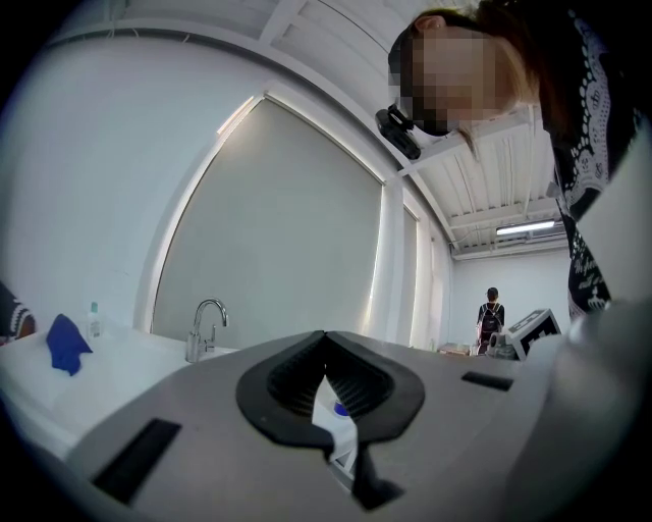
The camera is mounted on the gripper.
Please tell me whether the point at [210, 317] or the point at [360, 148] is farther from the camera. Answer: The point at [360, 148].
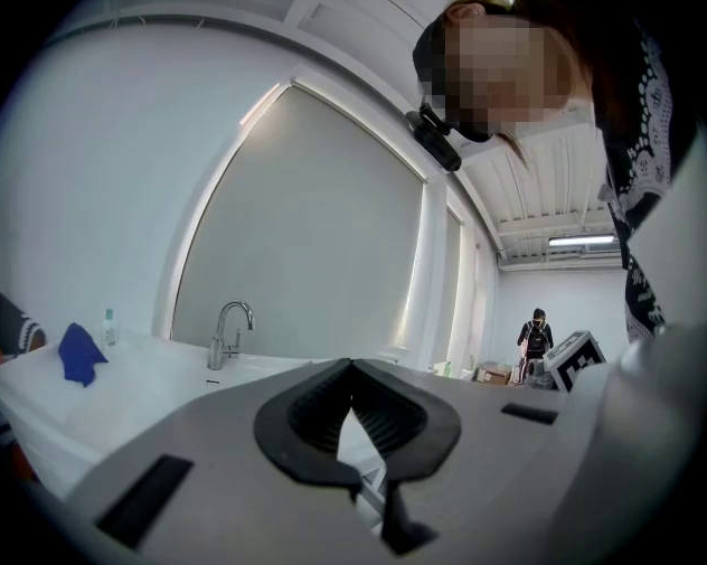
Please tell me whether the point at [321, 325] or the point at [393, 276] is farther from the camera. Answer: The point at [393, 276].
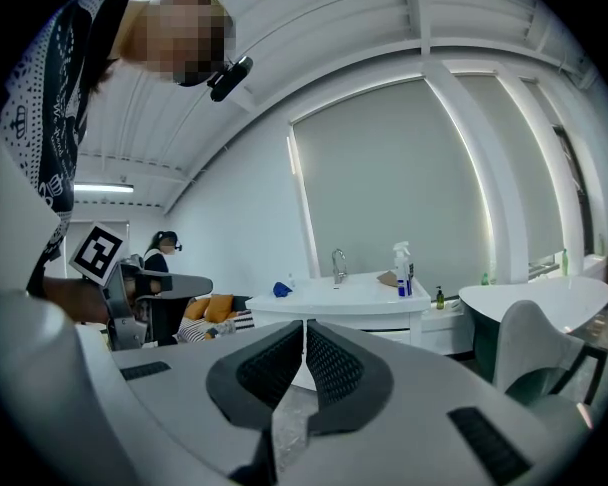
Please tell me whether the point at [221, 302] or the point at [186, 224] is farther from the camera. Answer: The point at [186, 224].
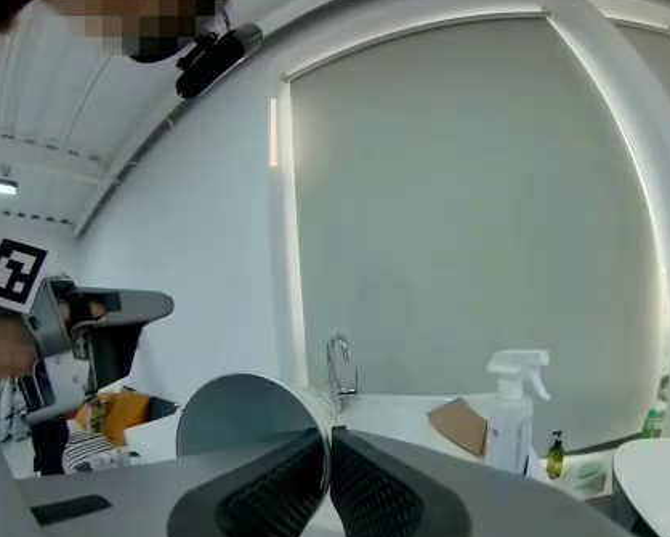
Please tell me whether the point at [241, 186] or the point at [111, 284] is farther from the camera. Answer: The point at [111, 284].
